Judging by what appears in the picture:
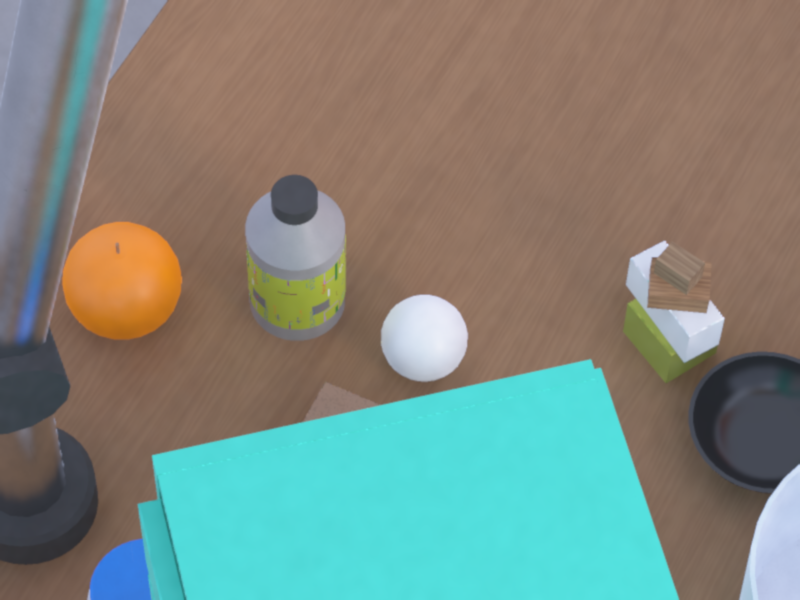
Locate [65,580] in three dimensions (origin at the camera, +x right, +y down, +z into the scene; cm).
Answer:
(-21.2, 17.8, 177.8)

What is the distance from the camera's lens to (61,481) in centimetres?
176.1

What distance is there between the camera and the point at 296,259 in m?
1.789

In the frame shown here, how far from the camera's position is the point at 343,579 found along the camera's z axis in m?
1.327

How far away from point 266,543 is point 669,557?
0.516 m

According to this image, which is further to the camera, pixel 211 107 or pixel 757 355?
pixel 211 107

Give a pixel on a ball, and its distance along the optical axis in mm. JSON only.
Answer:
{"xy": [424, 338], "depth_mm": 1811}

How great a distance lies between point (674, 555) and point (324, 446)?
19.24 inches

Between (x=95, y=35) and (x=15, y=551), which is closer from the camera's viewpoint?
(x=95, y=35)

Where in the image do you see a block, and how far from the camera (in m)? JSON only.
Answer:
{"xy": [679, 268], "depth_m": 1.778}

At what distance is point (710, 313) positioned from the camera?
180.0 cm

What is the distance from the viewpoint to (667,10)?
79.30 inches

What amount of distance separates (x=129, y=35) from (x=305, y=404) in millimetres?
1130

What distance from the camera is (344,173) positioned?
76.32 inches

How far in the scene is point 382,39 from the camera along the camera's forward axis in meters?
1.997

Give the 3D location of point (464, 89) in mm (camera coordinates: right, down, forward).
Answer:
(45, -148, 1976)

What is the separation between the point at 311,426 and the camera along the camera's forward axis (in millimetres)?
1368

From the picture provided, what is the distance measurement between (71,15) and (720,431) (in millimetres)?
646

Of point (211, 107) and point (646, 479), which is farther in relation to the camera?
point (211, 107)
